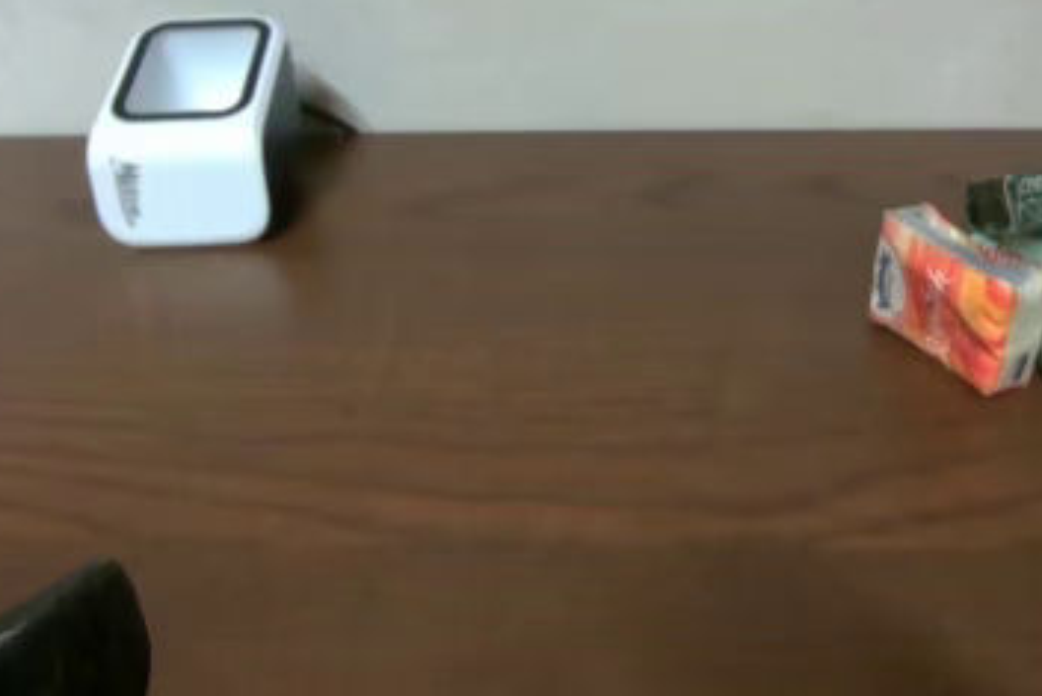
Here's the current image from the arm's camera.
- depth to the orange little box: 37 cm
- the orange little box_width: 5 cm
